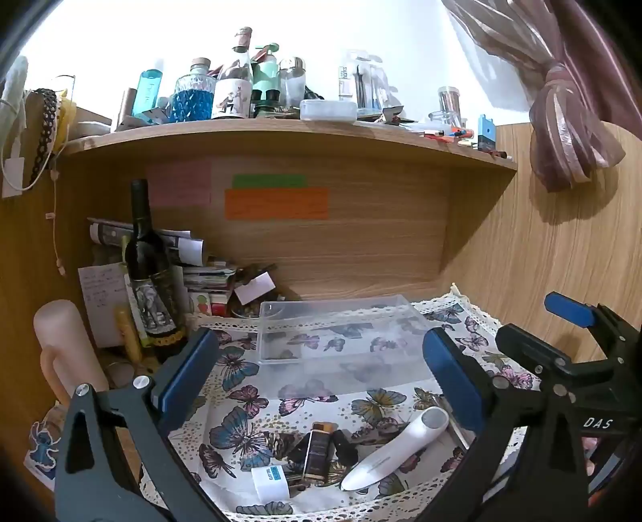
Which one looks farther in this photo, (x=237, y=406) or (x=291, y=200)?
(x=291, y=200)

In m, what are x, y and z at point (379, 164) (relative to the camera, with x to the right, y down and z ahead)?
(0.127, -0.205, 0.498)

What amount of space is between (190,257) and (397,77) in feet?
1.987

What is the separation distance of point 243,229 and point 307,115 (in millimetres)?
297

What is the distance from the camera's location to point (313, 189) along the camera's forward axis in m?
0.485

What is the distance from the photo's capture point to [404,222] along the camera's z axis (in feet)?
1.811

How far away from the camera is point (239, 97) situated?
0.816 ft

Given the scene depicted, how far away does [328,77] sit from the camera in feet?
1.430

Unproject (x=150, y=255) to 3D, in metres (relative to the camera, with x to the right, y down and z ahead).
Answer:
(-0.234, -0.005, 0.280)

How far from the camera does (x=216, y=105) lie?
24.7 centimetres

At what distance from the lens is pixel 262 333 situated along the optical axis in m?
0.324

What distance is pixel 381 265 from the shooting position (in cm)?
57.0

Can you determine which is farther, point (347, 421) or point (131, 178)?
point (131, 178)

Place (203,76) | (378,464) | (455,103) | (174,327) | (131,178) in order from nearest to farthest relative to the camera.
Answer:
1. (378,464)
2. (203,76)
3. (174,327)
4. (131,178)
5. (455,103)

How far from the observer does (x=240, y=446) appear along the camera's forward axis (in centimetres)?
20.6

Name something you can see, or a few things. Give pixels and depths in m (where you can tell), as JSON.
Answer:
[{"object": "white eraser", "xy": [271, 482]}, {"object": "butterfly cloth", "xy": [257, 402], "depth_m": 0.277}, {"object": "wooden shelf", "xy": [281, 133], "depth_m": 0.259}, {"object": "pale candle", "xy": [64, 345]}, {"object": "dark brown lighter-like block", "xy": [317, 454], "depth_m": 0.197}, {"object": "dark wine bottle", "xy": [149, 265], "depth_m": 0.277}]

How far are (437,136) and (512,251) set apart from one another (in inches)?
10.48

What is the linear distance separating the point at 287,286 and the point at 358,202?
0.775ft
